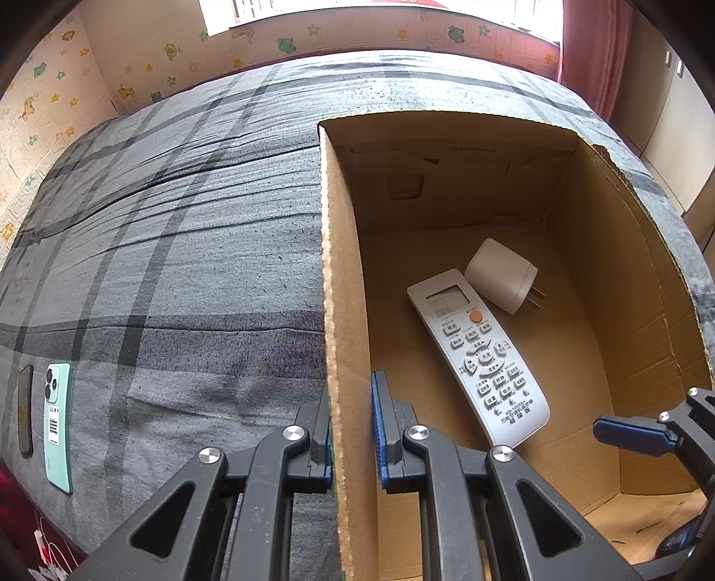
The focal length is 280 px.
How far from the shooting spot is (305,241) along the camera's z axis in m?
0.242

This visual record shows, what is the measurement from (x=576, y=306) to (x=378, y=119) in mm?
223

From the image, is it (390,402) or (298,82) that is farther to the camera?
(298,82)

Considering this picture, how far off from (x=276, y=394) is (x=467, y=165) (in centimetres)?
22.3

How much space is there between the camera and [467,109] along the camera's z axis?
0.359 m

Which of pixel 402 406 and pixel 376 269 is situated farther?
pixel 376 269

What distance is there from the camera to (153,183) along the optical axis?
13.20 inches

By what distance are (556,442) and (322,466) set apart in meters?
0.181

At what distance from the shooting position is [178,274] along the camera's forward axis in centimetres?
23.9

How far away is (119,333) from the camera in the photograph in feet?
0.684

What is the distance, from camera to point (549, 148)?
15.4 cm

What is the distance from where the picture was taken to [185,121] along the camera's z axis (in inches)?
17.16

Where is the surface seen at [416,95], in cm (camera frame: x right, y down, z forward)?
(11.7, -39.3, 38.4)

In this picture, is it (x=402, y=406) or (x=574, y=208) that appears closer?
(x=402, y=406)

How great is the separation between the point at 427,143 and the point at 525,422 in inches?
7.73

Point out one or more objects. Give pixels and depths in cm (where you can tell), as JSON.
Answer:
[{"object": "remote", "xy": [478, 353], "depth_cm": 16.3}, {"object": "grey checked bedspread", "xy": [179, 224], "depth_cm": 27.4}, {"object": "red curtain", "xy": [590, 54]}, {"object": "open cardboard box", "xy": [332, 268], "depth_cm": 9.6}, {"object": "mint-green phone", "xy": [58, 425]}, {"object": "dark phone", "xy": [26, 409]}]

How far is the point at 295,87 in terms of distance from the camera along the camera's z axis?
436mm

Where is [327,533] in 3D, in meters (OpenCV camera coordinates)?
(-0.016, 0.142, 0.132)
